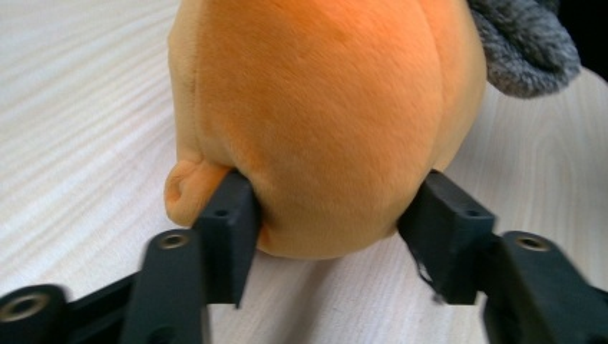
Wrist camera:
Q1. Please tell me the depth of the small orange nub at (181, 191) as seen from the camera. (in metres)
A1. Roughly 0.099 m.

Q2. What is the depth value of pixel (32, 166) in metres?
A2. 0.141 m or so.

Q3. I need the actual distance from pixel (237, 27) to the small orange nub at (181, 191), not the on-screen one. (in metres)
A3. 0.054 m or so.

Q4. For this image, determine the depth of pixel (266, 228). (in metres)
A4. Around 0.093 m.

